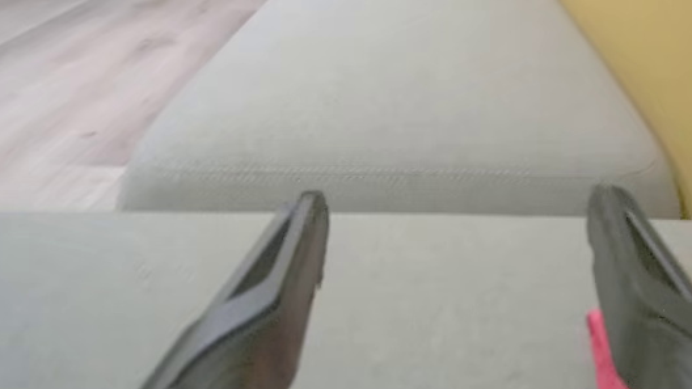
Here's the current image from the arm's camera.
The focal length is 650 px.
1. i need the depth for pixel (627, 219)
A. 9.4 cm
B. 3.6 cm
C. 5.8 cm
D. 2.2 cm
A.
2. what depth is pixel (433, 266) at
A. 40.0 cm
B. 61.1 cm
A.
3. Tell me the distance between pixel (392, 70) and pixel (433, 266).
A. 7.9 cm
B. 13.4 cm
C. 22.8 cm
D. 38.9 cm
D.
4. Measure pixel (627, 219) to pixel (133, 270), straight line.
A. 36.0 cm
B. 84.6 cm
C. 55.2 cm
A.
